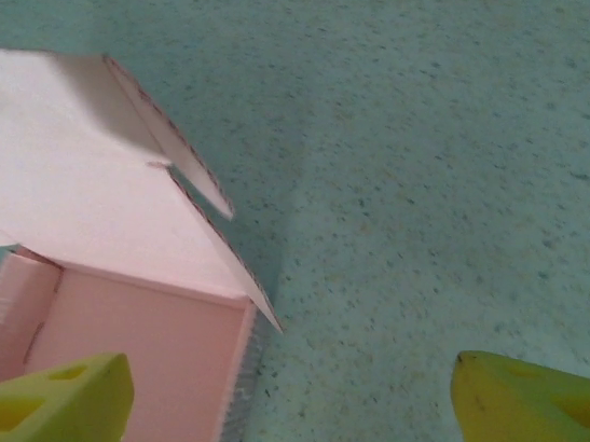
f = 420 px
> What's the distance from my viewpoint to the tray @ 133,331? [centimetres] Answer in a sentence.
The camera's distance to the tray @ 133,331 comes out to 25.2 centimeters.
> At what distance from the camera does point 293,53 appear? [centimetres] Tell me briefly.
Measured from the camera, point 293,53 is 29.8 centimeters away.
> Point to the lid.
46,169
> how far point 450,130 from point 492,0
[centimetres] Answer in a sentence.
A string stretched from point 450,130 to point 492,0 would measure 10.3 centimeters.
